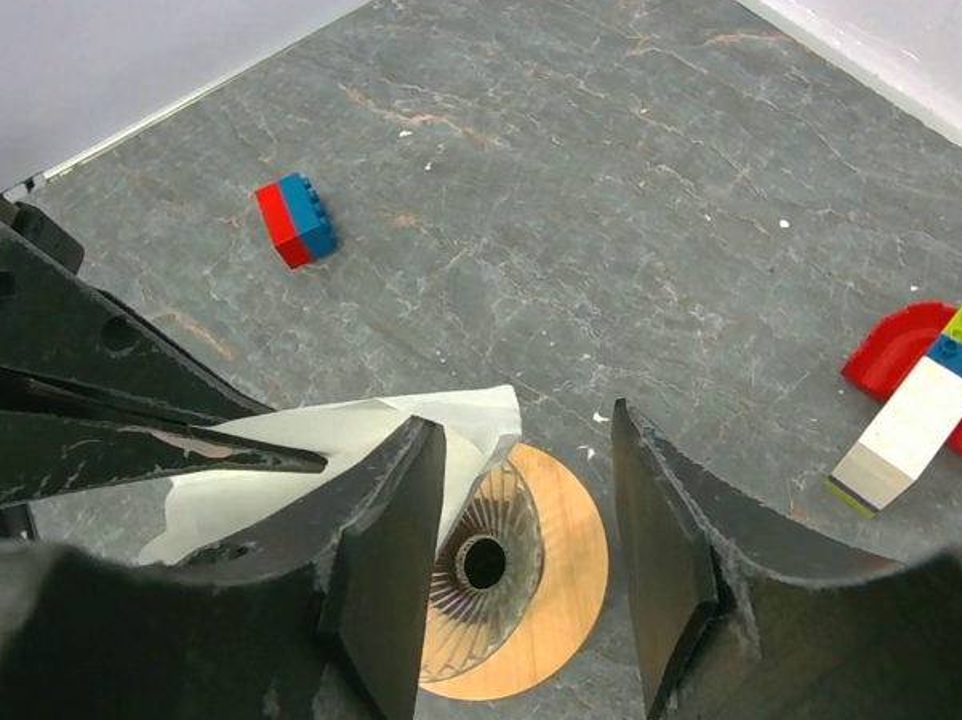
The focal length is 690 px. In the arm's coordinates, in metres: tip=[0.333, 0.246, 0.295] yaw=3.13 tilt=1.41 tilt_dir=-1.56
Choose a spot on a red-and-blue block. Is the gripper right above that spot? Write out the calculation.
Red-and-blue block: at (290, 204)
Spot straight below the gripper: (577, 586)
Offset right in the picture ≈ -0.217 m
Offset up in the picture ≈ 0.297 m
Picture right, in the arm's axes = (cos(yaw), sin(yaw)) = (cos(3.13), sin(3.13)) = (-1.000, 0.012)
Picture up, in the arm's axes = (-sin(yaw), cos(yaw)) = (-0.012, -1.000)
Move = offset right × picture right + offset up × picture up = -0.217 × (-1.000, 0.012) + 0.297 × (-0.012, -1.000) = (0.213, -0.300) m
Target = tip + move = (0.333, 0.246) + (0.213, -0.300) = (0.546, -0.054) m
Distance to move = √(0.213² + (-0.300)²) = 0.368 m
Lined up (within 0.02 m)? 0.368 ≥ 0.02, so no
